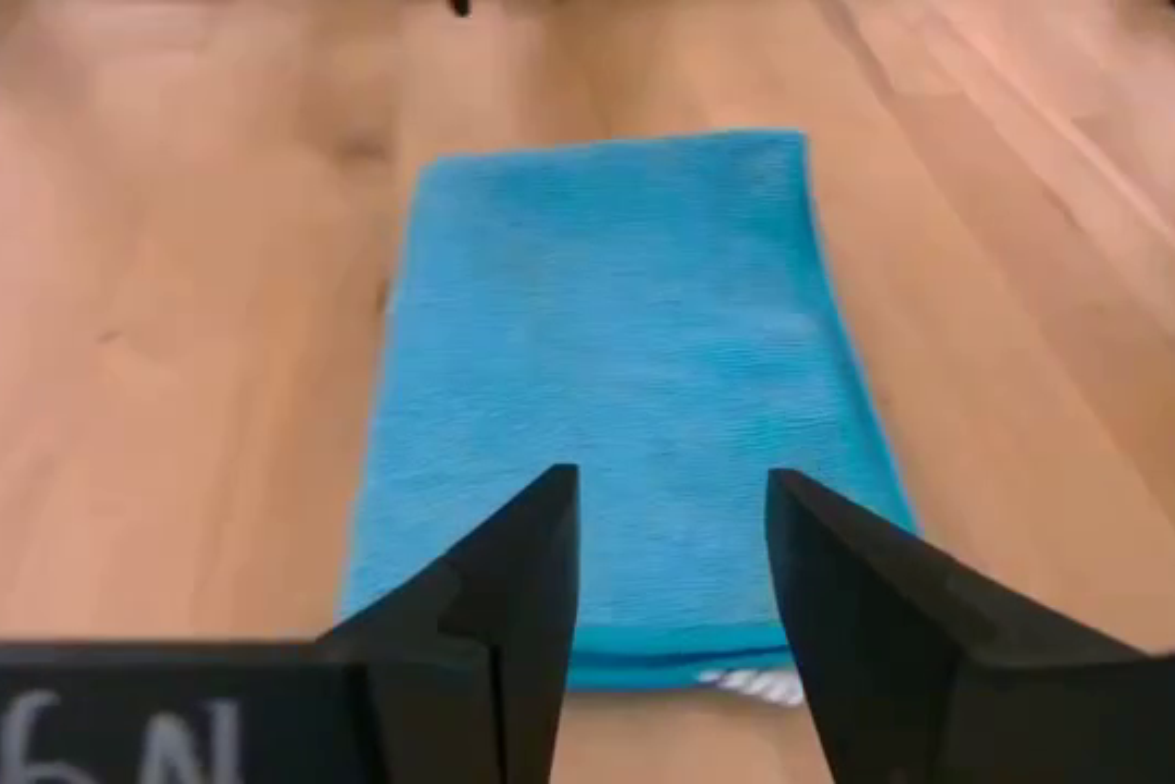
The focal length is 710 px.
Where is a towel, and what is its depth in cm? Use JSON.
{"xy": [612, 373], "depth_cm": 21.7}
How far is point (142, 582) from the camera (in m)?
0.184
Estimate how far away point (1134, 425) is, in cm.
23.4
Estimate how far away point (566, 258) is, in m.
0.245
